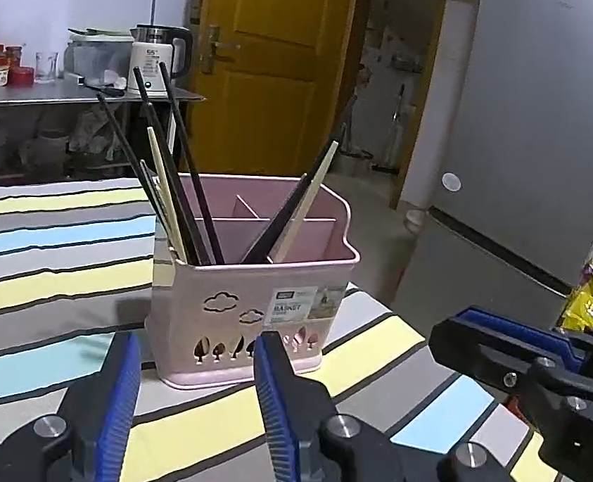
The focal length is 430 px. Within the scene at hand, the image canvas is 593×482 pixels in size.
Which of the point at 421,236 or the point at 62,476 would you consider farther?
the point at 421,236

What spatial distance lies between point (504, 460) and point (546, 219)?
0.827 metres

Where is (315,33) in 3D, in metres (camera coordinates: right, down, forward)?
(0.124, -0.946, 1.840)

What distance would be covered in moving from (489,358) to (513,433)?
0.300 meters

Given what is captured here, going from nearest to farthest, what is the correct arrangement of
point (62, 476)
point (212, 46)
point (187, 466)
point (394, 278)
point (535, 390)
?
point (62, 476) < point (535, 390) < point (187, 466) < point (212, 46) < point (394, 278)

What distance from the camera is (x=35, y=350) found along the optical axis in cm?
29.4

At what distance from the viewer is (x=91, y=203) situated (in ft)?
1.836

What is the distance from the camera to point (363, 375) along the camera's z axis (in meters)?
0.381

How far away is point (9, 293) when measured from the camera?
34.0 centimetres

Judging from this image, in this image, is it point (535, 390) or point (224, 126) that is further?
point (224, 126)

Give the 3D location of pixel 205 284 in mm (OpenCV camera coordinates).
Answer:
(-60, 29, 282)

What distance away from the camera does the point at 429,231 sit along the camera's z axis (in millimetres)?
1233

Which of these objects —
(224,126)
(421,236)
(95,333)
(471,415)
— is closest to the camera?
(95,333)

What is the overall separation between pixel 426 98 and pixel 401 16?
110.5 cm

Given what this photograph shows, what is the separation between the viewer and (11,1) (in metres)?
1.146

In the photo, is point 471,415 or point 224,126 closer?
point 471,415

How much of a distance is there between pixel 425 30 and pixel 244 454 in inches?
152.54

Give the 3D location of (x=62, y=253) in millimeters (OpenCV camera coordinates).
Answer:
(-256, 15, 426)

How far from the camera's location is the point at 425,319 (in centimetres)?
127.5

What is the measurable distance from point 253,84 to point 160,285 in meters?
1.551

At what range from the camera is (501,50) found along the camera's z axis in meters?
0.966

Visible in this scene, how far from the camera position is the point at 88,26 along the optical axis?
1.416 m

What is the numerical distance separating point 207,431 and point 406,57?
4.181 m
